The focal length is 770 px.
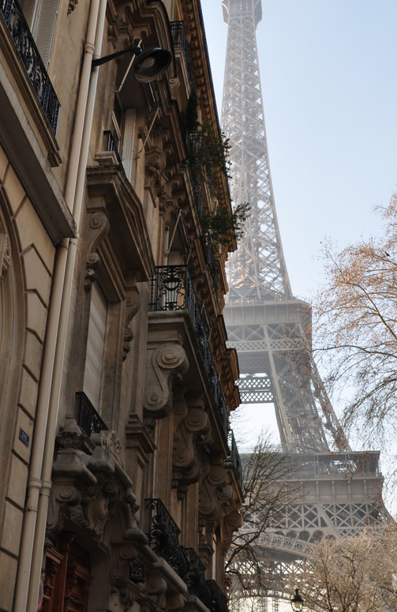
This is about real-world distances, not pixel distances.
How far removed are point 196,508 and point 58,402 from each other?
11235mm

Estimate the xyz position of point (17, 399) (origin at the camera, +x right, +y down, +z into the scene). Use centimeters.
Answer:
(-184, 96, 779)

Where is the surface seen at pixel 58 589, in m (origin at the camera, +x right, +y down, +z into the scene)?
(-1.69, 3.41, 9.14)

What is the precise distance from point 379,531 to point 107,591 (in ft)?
145

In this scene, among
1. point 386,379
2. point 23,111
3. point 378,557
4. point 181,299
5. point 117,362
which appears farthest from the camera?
point 378,557

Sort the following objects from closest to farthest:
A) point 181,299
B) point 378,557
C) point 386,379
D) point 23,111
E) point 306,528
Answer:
point 23,111, point 386,379, point 181,299, point 378,557, point 306,528

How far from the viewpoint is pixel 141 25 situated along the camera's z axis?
47.0ft

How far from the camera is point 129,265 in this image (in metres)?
12.3

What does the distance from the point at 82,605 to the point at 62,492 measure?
98.4 inches

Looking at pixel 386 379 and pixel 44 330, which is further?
pixel 386 379

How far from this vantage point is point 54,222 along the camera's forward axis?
9.13 m

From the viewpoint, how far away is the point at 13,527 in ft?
24.5

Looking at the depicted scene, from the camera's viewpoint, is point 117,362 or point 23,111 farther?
point 117,362

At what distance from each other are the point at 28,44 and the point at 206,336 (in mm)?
11468

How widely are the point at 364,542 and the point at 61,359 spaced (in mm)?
52575

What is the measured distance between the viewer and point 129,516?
10799 millimetres

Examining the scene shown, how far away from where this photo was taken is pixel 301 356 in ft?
53.8

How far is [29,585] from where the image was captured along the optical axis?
24.5ft

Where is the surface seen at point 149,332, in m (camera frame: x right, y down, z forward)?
(-0.90, 0.48, 14.19)

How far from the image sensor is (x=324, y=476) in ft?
236

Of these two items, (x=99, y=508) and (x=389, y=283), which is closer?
(x=99, y=508)

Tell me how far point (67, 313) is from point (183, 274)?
6.95 metres

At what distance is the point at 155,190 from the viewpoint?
16.4m
